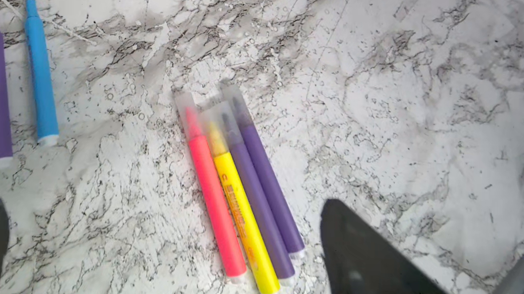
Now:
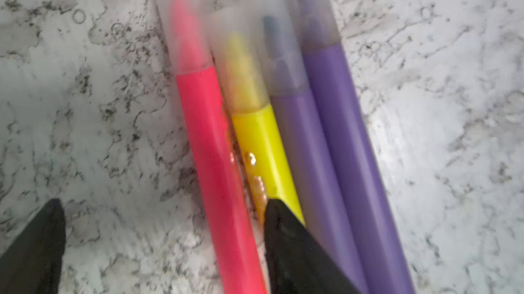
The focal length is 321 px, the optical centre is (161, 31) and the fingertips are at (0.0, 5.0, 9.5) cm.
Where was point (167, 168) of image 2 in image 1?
[186, 190]
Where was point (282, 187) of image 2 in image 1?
[240, 192]
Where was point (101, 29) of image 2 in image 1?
[152, 122]
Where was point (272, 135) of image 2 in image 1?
[232, 165]
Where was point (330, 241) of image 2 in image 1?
[263, 216]
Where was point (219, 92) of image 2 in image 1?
[208, 147]
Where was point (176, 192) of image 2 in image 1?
[191, 203]
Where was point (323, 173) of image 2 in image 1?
[255, 182]
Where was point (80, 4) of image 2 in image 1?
[141, 110]
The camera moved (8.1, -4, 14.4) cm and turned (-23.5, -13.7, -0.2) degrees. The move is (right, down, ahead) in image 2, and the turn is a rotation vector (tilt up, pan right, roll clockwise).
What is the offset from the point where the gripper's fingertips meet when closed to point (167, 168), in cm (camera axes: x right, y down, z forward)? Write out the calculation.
Same point in image 1: (186, 190)
Lens distortion: small, but non-square pixels can throw off triangulation
Estimated depth ~ 12.4 cm
Right of the camera ~ 0.2 cm
Down from the camera ~ 4.9 cm
Offset = (right, down, depth) - fingertips = (0.2, 4.9, 12.4) - (0.0, 5.0, 9.5) = (0.2, -0.1, 2.9) cm
If I closed now, would that point be between the fingertips? no
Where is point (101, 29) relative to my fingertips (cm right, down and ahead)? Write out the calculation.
Same point in image 1: (152, 122)
Lens distortion: small
With the camera's turn undone = (152, 122) rotated by (23.5, 13.7, 0.2) degrees = (230, -12)
Disparity in x = 230 - 101 = 129 px
Pixels from centre = 230 - 161 = 69 px
Depth = (focal length * move right - pixels from centre * move ahead) / disparity = (321 * 8.1 - 69 * 14.4) / 129 = (2600.1 - 993.6) / 129 = 1606.5 / 129 = 12.5 cm
Right of the camera = (x - centre x) * depth / focal length = (101 - 161) * 12.5 / 321 = -2.3 cm
Down from the camera = (y - centre y) * depth / focal length = (29 - 31) * 12.5 / 321 = -0.1 cm
Offset = (right, down, depth) - fingertips = (-2.3, -0.1, 12.5) - (0.0, 5.0, 9.5) = (-2.3, -5.1, 3.0) cm
If I closed now, would that point be between the fingertips? no
